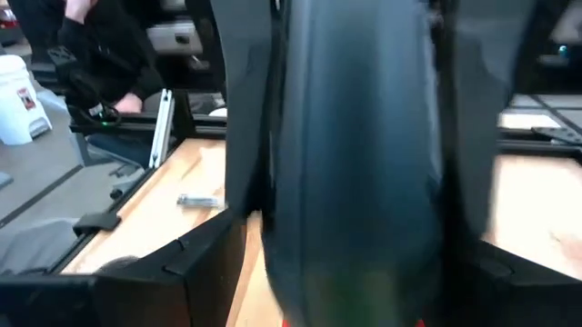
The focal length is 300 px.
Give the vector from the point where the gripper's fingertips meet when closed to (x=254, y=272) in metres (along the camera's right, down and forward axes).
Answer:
(-0.054, 0.107, 0.236)

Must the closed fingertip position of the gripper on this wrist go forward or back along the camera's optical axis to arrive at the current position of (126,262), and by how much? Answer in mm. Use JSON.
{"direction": "forward", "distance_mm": 252}

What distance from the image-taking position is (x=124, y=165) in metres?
1.311

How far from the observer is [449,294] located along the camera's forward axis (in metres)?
0.072

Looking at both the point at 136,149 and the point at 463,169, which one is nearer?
the point at 463,169

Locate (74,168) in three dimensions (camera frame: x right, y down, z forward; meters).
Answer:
(-1.410, 0.022, 1.901)

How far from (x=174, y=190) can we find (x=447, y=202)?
478 millimetres

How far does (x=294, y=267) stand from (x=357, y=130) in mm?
31

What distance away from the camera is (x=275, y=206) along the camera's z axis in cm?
6.5

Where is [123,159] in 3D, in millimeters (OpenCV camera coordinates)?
(-733, -25, 1282)

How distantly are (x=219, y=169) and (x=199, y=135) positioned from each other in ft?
0.449

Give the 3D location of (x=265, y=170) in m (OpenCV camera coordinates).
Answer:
(-0.006, 0.001, 0.069)

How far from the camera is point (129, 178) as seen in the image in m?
1.396

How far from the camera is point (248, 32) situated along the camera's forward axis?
7.7 cm

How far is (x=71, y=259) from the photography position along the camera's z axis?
1.214 feet

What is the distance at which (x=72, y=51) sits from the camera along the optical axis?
58.9 cm

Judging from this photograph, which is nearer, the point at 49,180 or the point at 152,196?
the point at 152,196

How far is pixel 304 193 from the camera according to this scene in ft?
0.193

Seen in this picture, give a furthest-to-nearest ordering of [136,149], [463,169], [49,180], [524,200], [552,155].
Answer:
[49,180] → [136,149] → [552,155] → [524,200] → [463,169]

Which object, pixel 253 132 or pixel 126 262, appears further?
pixel 126 262

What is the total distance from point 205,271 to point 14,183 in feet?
7.877

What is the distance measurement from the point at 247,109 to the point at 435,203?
0.047 meters

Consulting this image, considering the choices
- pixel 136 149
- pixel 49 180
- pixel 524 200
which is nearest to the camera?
pixel 524 200

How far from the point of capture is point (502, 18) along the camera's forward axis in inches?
2.77

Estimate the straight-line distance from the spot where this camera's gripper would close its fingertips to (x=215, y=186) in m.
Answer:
0.402

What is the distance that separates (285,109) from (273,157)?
1.1cm

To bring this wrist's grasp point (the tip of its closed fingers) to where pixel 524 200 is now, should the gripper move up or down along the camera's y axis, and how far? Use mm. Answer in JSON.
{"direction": "down", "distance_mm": 33}
